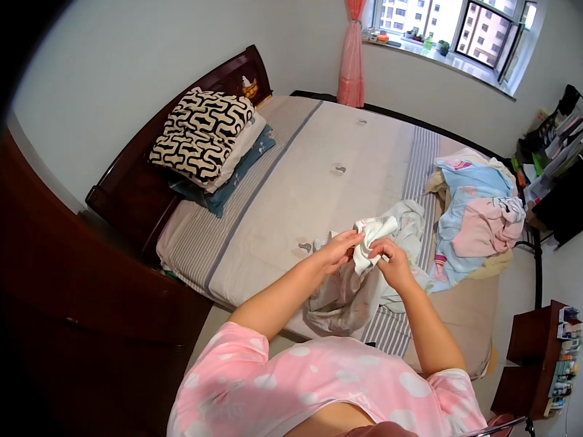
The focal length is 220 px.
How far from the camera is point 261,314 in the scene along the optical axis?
0.418 meters

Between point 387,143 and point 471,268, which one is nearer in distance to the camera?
point 471,268

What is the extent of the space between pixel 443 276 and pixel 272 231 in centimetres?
100.1

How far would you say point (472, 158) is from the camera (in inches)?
39.52

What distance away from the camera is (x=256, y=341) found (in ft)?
1.147

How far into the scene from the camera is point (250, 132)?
1.311 meters

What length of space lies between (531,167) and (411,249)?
6.734 feet

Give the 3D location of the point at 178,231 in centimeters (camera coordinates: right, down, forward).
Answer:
(-77.9, 8.0, 138.7)

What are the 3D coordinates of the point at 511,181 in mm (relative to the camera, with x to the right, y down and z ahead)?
(1251, -236, 808)

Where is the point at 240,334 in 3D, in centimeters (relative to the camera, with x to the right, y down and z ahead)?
(-9.7, 20.3, 35.4)

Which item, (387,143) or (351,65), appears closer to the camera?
(387,143)

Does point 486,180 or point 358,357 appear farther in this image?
point 486,180

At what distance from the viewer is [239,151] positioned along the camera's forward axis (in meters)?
1.270

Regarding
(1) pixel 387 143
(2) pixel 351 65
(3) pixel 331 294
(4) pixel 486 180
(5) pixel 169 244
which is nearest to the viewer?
(3) pixel 331 294

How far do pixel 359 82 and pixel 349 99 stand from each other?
9.22 inches

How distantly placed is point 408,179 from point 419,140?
0.497 meters

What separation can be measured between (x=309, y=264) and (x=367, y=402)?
0.975 ft

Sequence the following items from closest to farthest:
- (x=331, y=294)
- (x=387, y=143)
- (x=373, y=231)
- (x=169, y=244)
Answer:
(x=373, y=231) → (x=331, y=294) → (x=169, y=244) → (x=387, y=143)

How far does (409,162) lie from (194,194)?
149.5cm

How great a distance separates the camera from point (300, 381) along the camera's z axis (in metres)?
0.245

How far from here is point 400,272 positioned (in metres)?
0.411

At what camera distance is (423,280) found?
0.927m

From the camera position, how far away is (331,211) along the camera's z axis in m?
1.303
